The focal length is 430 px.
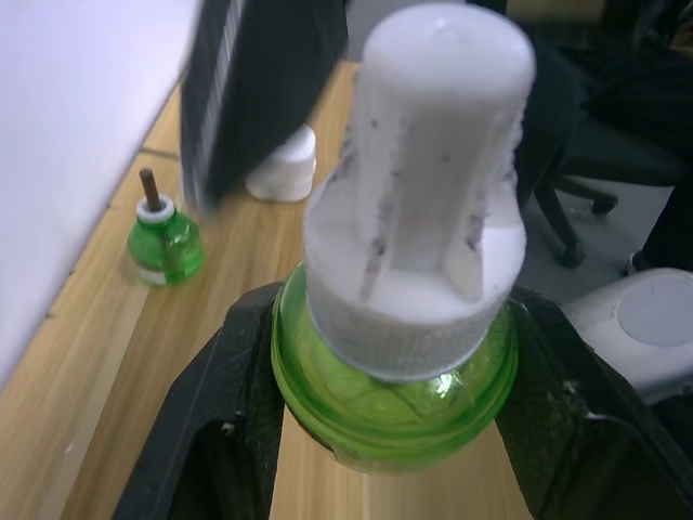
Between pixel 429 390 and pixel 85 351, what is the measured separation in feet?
0.849

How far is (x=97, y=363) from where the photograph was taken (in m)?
0.250

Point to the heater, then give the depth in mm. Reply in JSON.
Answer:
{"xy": [283, 174], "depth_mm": 322}

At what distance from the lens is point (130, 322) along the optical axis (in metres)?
0.269

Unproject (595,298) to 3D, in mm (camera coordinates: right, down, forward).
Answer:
(214, 34, 364)

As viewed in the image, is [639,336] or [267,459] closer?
[267,459]

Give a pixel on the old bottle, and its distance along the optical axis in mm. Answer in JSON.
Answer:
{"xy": [165, 246], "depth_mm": 263}

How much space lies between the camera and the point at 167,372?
24.9 centimetres

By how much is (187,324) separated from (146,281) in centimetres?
4.6

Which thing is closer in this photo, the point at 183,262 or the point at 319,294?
the point at 319,294

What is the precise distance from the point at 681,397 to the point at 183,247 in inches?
14.19

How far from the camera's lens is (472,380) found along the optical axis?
6.5cm

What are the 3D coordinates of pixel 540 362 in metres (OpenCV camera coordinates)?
(0.030, 0.016, 0.064)

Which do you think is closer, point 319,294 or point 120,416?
point 319,294

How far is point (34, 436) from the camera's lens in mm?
223

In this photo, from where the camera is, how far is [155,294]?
0.283 metres

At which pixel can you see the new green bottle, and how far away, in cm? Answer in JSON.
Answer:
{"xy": [391, 379], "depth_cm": 6.1}

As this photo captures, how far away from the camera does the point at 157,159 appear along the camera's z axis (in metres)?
0.370

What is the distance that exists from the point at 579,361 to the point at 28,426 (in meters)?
0.274

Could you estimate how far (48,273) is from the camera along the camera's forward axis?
264 millimetres
